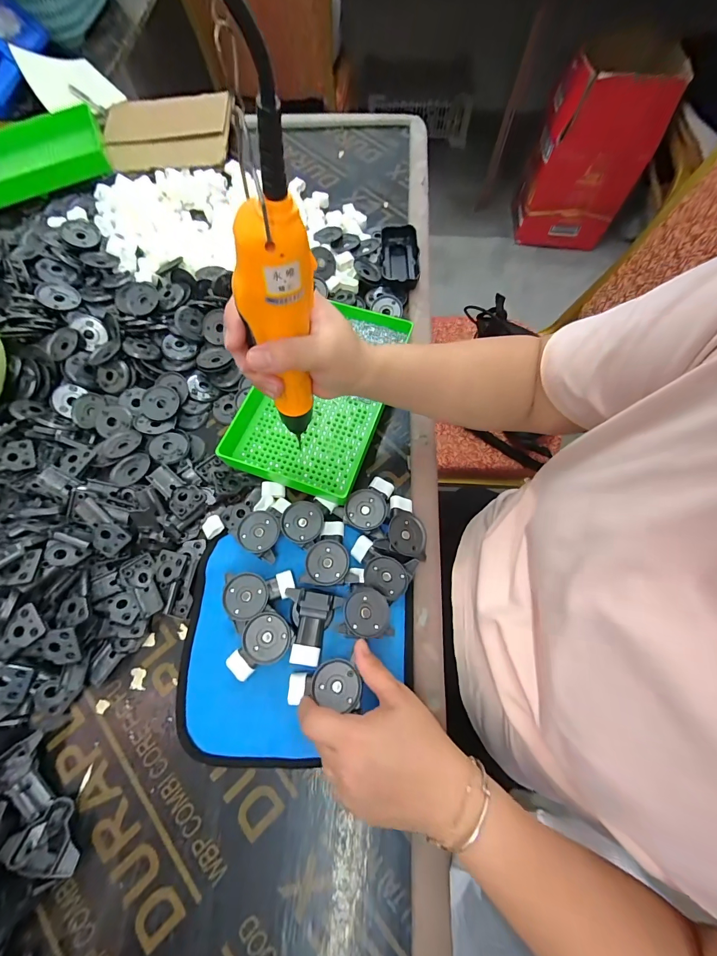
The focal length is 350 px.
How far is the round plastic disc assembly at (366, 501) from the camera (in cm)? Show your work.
Opposite edges: (383, 478), (354, 528)
Physical size ≈ 6.1 cm
Size in pixels = √((383 − 354)² + (528 − 478)²) = 58 px
Distance = focal length × physical size / size in pixels = 350 × 6.1 / 58 = 36.8 cm
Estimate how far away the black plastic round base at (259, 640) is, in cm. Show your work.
Opposite edges: (227, 668), (286, 622)
Physical size ≈ 7.0 cm
Size in pixels = √((286 − 227)² + (668 − 622)²) = 75 px
Distance = focal length × physical size / size in pixels = 350 × 7.0 / 75 = 32.7 cm
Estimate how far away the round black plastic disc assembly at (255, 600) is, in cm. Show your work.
Opposite edges: (224, 588), (294, 588)
Physical size ≈ 6.9 cm
Size in pixels = 294 − 224 = 70 px
Distance = focal length × physical size / size in pixels = 350 × 6.9 / 70 = 34.5 cm
